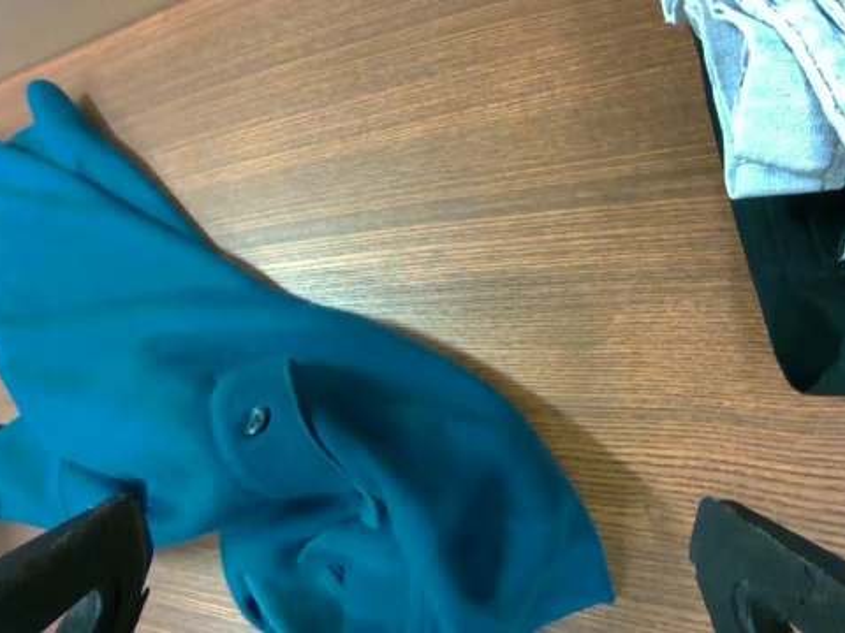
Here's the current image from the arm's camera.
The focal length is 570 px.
The off-center distance of the small button at (256,422) from the gripper centerline is 6.4 cm left.
In this image, the whole shirt at (300,436) sits on the gripper's left.
In the gripper's forward direction, the gap from the tips to the small button at (256,422) measures 10.0 cm.
